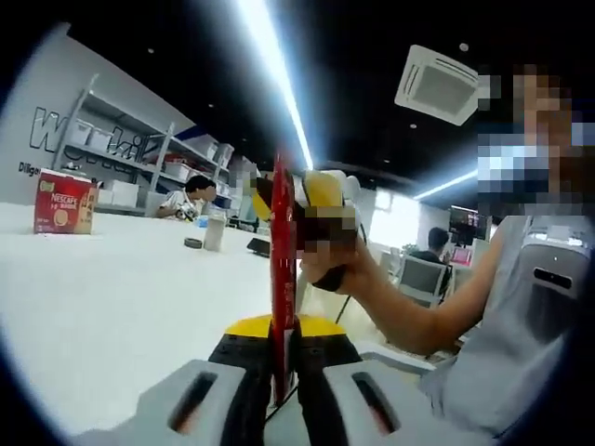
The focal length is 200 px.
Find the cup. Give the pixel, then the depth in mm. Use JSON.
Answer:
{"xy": [215, 230], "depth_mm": 754}

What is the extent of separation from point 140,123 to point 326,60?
2371 mm

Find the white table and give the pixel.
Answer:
(112, 297)

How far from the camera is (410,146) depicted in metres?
2.751

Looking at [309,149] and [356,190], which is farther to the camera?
[309,149]

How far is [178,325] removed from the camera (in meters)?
0.218

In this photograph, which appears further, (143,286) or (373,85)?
(373,85)

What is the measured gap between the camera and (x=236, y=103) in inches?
103.75

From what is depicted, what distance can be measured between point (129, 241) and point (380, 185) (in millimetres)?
5301

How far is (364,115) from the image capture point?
7.784 feet

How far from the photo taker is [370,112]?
2.259 metres

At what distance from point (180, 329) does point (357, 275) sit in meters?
0.254

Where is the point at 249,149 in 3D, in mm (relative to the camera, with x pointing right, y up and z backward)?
(-1044, 1922, -4589)

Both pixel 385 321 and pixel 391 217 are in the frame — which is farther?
pixel 391 217

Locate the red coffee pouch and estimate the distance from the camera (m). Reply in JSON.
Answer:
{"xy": [283, 279], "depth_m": 0.086}

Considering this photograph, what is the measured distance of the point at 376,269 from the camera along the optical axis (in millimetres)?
249

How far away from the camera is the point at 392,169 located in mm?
3968

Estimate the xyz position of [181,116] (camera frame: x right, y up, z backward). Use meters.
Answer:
(-2.064, 2.059, -2.860)

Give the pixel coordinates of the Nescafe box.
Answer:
(63, 202)

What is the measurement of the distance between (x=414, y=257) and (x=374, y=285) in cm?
166.7

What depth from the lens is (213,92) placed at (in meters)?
2.314
